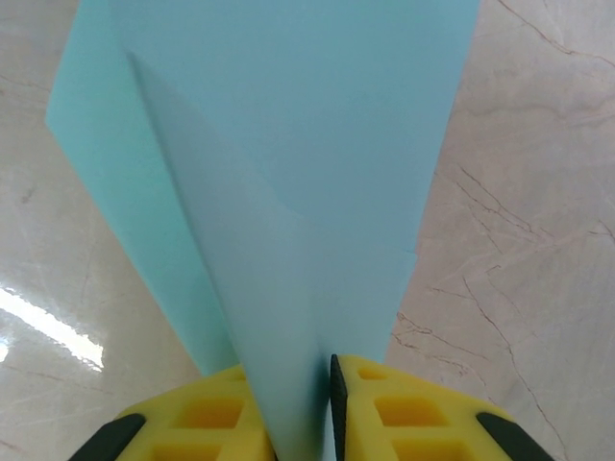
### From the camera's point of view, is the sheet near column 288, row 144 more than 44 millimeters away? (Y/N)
Y

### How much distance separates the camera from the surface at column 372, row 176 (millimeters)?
99 millimeters.

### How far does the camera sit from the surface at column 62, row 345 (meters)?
Somewhere near 0.086 meters.

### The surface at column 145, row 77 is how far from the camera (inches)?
I'd estimate 3.4 inches.

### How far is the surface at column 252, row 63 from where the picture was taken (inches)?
The depth is 3.6 inches.

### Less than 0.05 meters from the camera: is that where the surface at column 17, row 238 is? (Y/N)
N

